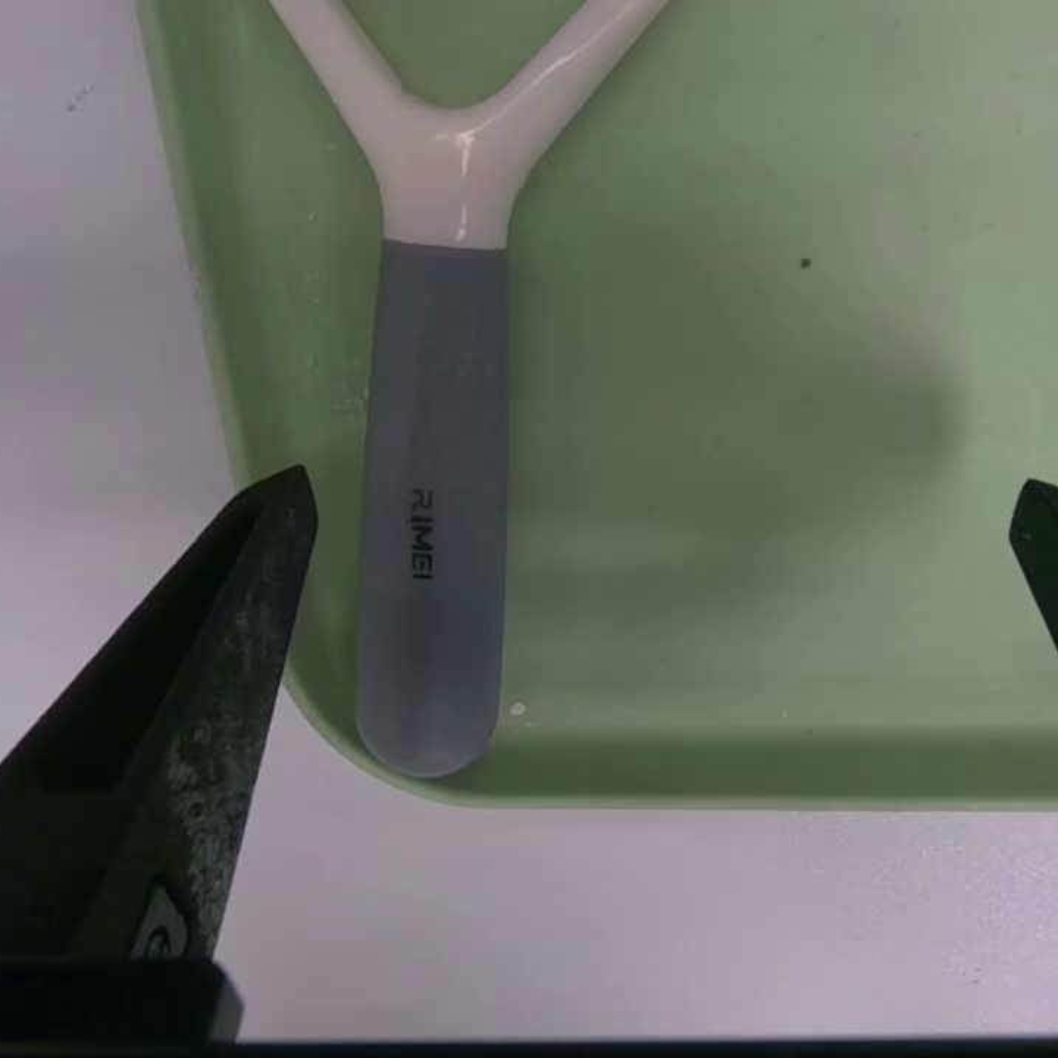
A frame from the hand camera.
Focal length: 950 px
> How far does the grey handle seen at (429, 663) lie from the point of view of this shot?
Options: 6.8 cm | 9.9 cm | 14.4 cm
14.4 cm
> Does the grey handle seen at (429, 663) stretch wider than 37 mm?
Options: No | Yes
No
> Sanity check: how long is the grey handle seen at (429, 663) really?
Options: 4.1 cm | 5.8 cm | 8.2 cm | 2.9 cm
8.2 cm
